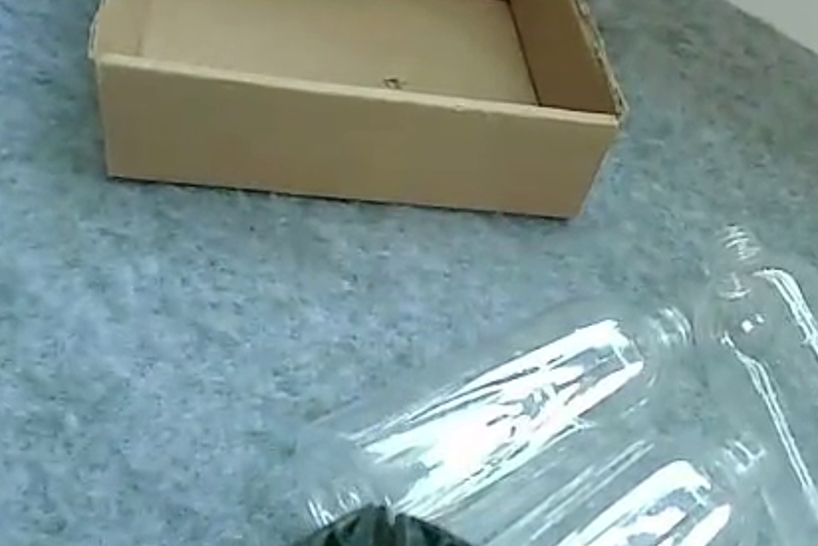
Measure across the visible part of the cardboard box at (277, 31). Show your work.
True size ~ 15.7 cm
Edges: (97, 16), (607, 59)
Size in pixels = sqrt((607 - 97)**2 + (59 - 16)**2) = 512 px
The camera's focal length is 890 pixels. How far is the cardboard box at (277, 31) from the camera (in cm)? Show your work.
Distance from the camera = focal length * true size / size in pixels = 890 * 15.7 / 512 = 27.3 cm
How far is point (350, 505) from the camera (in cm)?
21.5
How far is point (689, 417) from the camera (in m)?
0.26
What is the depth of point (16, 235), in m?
0.24
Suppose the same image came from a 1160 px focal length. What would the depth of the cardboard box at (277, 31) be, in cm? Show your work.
Distance from the camera = focal length * true size / size in pixels = 1160 * 15.7 / 512 = 35.6 cm
